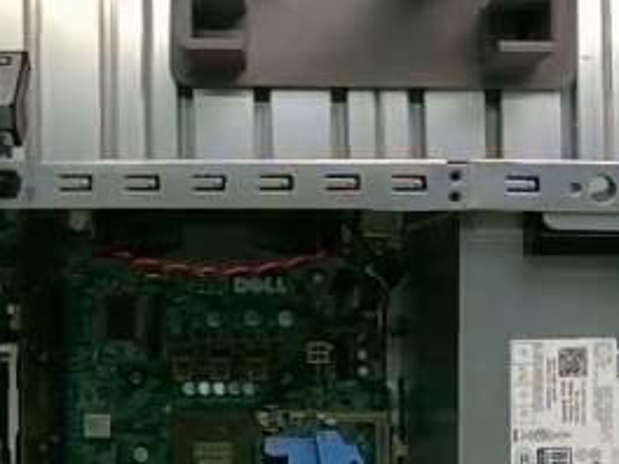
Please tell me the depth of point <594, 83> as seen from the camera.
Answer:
48.6 cm
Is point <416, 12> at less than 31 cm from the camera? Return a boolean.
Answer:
False
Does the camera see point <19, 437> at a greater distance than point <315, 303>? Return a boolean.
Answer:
False
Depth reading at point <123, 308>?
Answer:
45.6 cm
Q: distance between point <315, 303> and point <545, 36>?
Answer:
17.0 cm
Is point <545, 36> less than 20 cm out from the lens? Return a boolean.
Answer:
False
